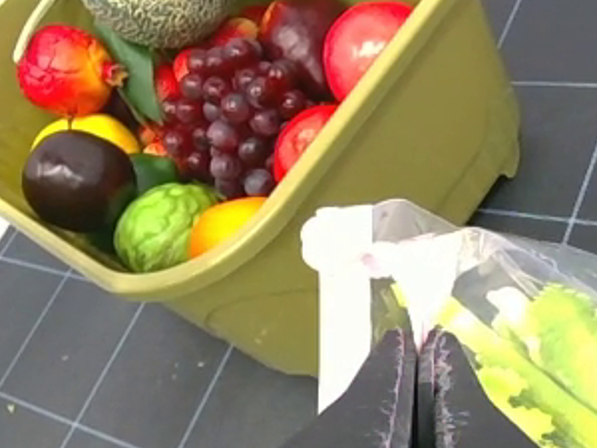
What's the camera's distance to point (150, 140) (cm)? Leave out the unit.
62.8

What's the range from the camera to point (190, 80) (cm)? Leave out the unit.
55.9

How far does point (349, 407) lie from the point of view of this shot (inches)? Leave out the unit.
4.0

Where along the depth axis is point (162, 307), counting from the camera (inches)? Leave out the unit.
23.9

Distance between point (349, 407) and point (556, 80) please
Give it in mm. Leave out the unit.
475

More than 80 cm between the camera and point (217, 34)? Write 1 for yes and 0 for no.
0

